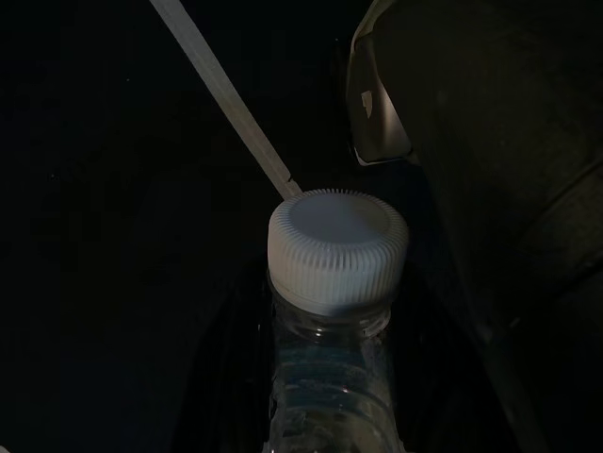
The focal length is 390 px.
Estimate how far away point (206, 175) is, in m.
0.39
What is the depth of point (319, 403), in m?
0.07
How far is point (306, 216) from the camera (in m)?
0.08
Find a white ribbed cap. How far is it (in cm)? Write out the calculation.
Position in the image: (337, 244)
Edge pixels: (267, 247), (403, 260)
Size in the image = √((403 - 267)² + (260 - 247)²) = 137 px
Real size ≈ 2.6 cm
Depth = focal length × real size / size in the image = 390 × 2.6 / 137 = 7.4 cm
